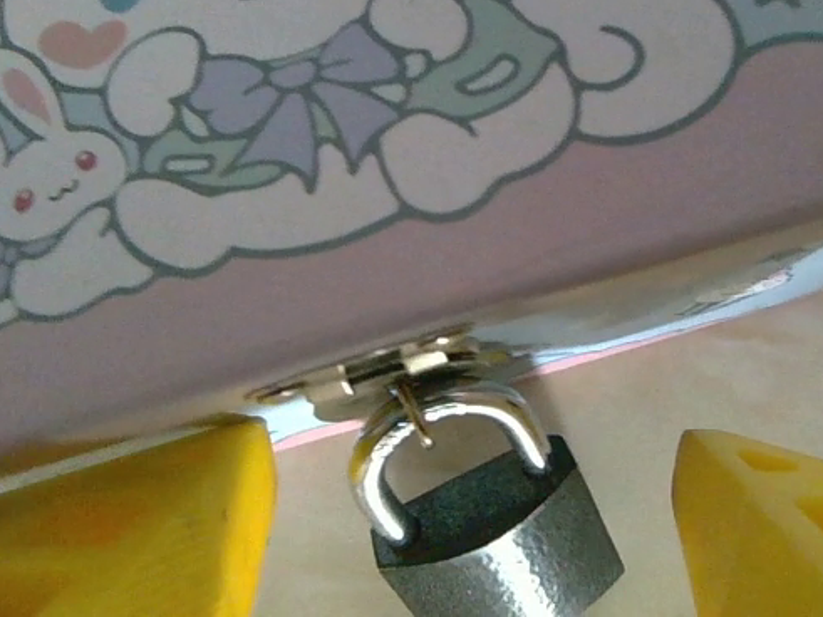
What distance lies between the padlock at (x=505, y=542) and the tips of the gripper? About 1.6 cm
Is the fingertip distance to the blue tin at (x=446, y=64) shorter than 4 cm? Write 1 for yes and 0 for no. 0
